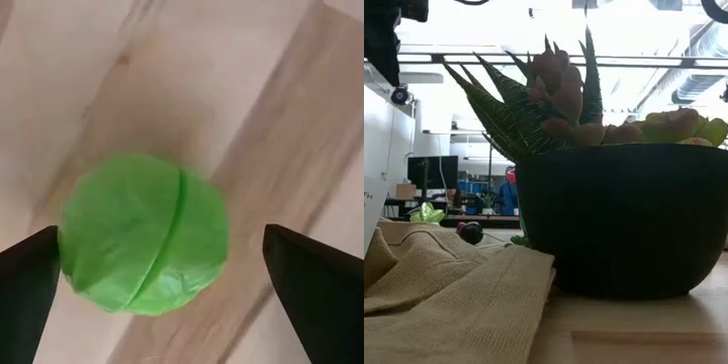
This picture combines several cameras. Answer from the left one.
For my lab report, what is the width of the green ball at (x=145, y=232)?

5.2 cm

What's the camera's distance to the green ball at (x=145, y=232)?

9.1 cm

